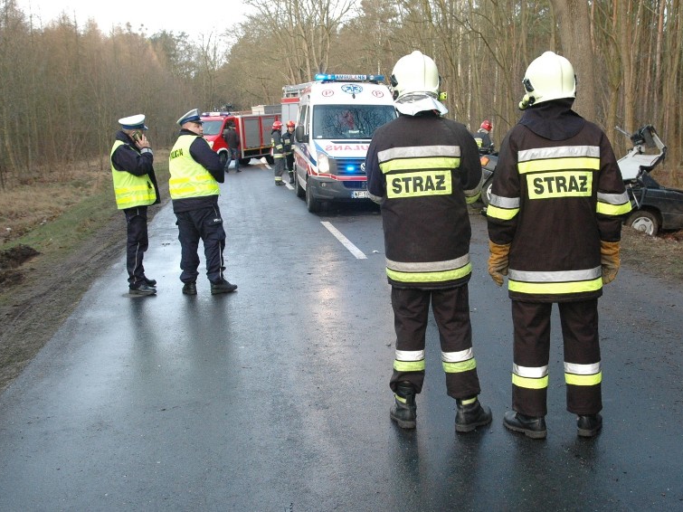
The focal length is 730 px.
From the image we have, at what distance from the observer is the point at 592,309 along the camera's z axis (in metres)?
3.98

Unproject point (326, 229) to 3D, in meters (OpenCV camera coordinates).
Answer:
(-0.28, -0.48, 13.11)

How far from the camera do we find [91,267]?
10120mm

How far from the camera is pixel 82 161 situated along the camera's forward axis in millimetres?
33247

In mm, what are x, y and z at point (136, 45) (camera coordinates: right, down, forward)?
(-17860, -18303, 63818)

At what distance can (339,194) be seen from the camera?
1458 centimetres

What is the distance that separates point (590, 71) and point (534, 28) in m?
21.6

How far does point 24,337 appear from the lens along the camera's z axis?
6.67m

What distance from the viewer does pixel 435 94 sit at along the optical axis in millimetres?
4185

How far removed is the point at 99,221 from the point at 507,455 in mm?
12764

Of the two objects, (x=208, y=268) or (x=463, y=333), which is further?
(x=208, y=268)

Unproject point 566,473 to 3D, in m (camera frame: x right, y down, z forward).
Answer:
(1.13, 1.10, 3.65)

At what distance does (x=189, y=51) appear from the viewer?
7590 cm

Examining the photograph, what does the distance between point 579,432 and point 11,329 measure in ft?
17.5

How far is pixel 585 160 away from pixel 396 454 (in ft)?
6.11

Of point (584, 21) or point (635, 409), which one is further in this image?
point (584, 21)

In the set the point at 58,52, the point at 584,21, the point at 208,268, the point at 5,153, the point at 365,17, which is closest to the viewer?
the point at 208,268

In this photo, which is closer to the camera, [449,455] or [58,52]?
[449,455]

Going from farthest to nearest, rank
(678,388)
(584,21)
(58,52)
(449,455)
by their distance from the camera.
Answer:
1. (58,52)
2. (584,21)
3. (678,388)
4. (449,455)

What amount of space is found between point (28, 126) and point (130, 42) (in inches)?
1548

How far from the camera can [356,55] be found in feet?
175

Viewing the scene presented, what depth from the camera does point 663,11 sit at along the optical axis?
25.1 m

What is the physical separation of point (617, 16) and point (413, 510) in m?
16.8
